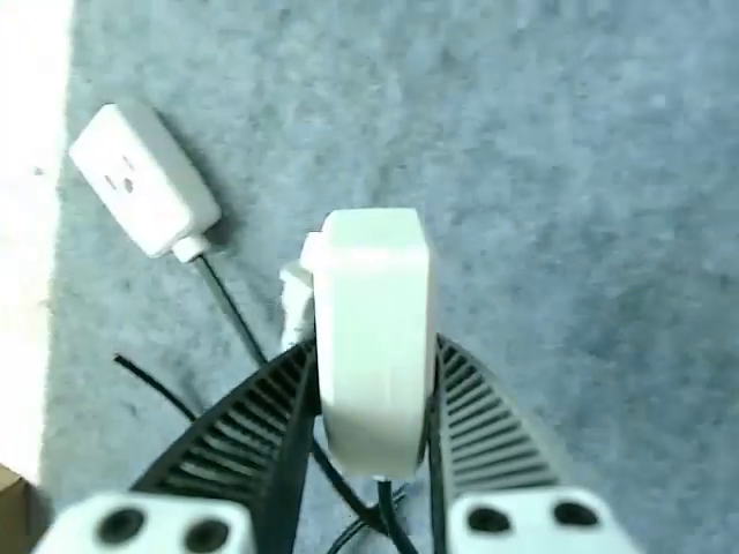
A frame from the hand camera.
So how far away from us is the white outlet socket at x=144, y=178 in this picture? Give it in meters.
The depth is 0.178 meters.
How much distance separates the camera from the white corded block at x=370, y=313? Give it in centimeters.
The camera is 10.0 centimeters from the white corded block at x=370, y=313.
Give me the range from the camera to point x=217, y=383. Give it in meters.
Depth: 0.219 meters.
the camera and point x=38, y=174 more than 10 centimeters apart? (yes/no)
Yes.
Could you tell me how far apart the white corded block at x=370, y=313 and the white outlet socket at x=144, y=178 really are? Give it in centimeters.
About 11.6 centimeters.
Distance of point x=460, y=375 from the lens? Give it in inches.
Somewhere near 4.3 inches.
